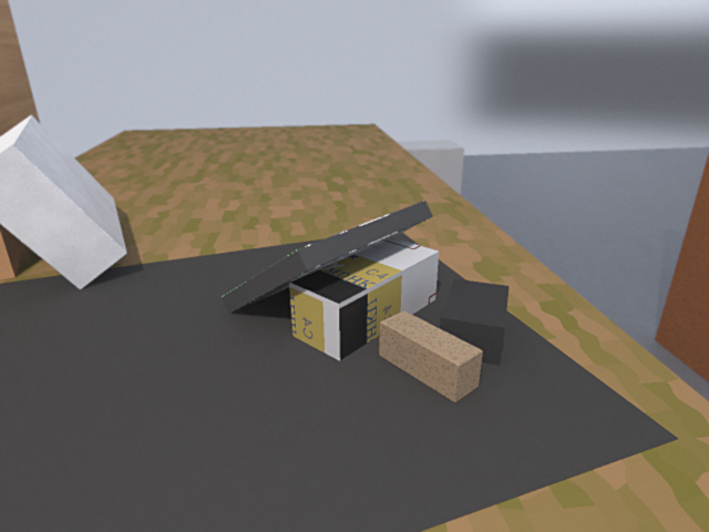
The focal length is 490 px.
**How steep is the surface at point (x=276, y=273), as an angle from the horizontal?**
Around 90 deg.

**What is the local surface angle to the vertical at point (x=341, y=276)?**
Around 90 deg.

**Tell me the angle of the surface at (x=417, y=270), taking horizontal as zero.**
Around 89 deg.

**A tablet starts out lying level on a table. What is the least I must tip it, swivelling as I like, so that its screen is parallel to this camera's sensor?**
Around 66 deg.

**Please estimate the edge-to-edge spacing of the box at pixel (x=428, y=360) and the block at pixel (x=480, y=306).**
Around 0.3 in.

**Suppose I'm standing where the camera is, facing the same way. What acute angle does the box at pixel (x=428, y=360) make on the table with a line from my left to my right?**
Around 49 deg.

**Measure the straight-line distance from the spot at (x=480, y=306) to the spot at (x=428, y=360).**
Around 2.1 in.

